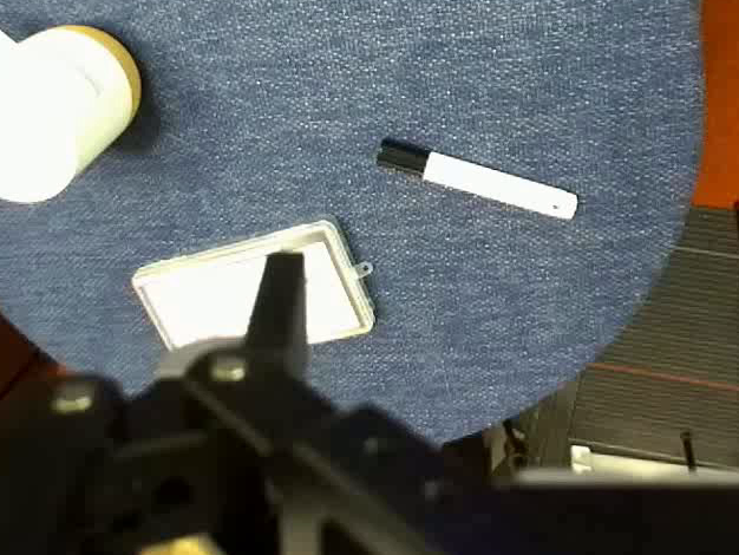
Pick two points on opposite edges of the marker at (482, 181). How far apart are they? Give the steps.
Physical size: about 14.3 cm
Opposite edges: (380, 151), (575, 209)
Size in the image = sqrt((575 - 380)^2 + (209 - 151)^2) = 203 px
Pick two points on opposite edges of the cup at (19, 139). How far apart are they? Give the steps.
Physical size: about 10.3 cm
Opposite edges: (14, 200), (30, 37)
Size in the image = sqrt((30 - 14)^2 + (200 - 37)^2) = 164 px
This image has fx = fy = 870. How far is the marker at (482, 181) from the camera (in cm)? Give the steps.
Distance from the camera = focal length * physical size / size in the image = 870 * 14.3 / 203 = 61.3 cm
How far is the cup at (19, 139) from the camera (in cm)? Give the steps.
Distance from the camera = focal length * physical size / size in the image = 870 * 10.3 / 164 = 54.6 cm
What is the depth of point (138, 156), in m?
0.637
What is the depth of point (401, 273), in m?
0.651
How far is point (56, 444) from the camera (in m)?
0.099
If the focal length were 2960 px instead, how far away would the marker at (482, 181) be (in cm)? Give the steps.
Distance from the camera = focal length * physical size / size in the image = 2960 * 14.3 / 203 = 208.5 cm
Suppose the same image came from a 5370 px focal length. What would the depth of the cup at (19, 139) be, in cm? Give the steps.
Distance from the camera = focal length * physical size / size in the image = 5370 * 10.3 / 164 = 337.3 cm
